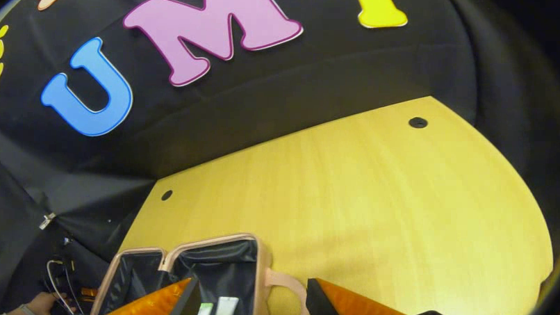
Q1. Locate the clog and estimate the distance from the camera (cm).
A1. no clog visible

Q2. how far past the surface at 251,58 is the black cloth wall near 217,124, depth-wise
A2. 13.6 cm

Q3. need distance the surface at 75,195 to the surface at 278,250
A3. 80.0 cm

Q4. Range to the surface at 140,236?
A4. 58.1 cm

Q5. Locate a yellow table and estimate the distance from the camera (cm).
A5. 370,208, 39.9 cm

